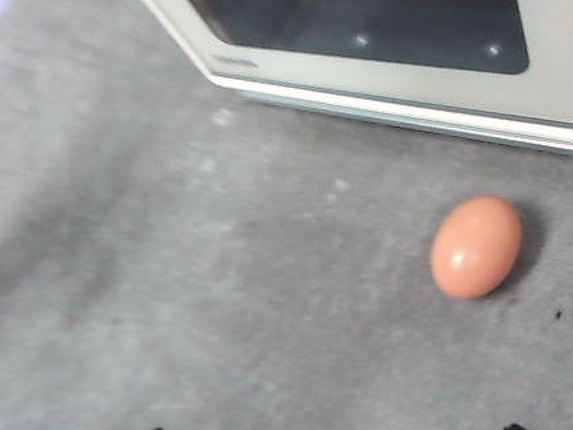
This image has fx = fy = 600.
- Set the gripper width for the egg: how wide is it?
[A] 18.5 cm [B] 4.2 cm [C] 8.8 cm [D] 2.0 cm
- [B]
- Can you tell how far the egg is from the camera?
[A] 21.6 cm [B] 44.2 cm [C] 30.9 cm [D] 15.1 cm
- [C]
